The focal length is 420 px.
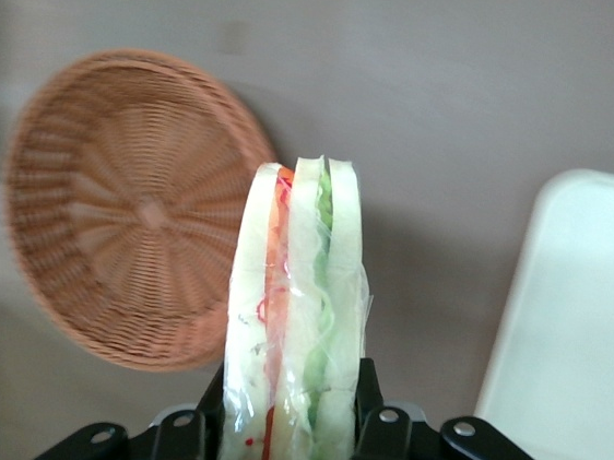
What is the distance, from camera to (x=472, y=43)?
0.34 metres

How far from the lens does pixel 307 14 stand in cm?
37.5

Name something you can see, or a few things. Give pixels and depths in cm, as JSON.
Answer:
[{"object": "sandwich", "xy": [294, 327], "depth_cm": 14.1}]

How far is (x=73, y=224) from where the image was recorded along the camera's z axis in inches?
18.16

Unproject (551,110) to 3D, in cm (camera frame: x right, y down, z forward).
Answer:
(19.9, -9.7, 33.3)

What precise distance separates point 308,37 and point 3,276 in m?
0.45

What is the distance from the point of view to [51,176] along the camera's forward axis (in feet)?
1.46

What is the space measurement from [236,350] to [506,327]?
303 millimetres

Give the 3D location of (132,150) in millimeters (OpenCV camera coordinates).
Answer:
(-173, -80, 427)

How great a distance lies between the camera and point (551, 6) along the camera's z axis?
32.3 cm

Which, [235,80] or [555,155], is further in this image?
[235,80]

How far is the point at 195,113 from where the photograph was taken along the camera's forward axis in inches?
15.80

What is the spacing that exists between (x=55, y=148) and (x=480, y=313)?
17.36 inches

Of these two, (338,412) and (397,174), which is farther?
(397,174)

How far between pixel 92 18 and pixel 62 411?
0.45 m

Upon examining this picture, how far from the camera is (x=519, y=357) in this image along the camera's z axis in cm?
36.3

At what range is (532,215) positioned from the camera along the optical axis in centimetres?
34.8

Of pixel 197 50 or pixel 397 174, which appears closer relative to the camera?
pixel 397 174
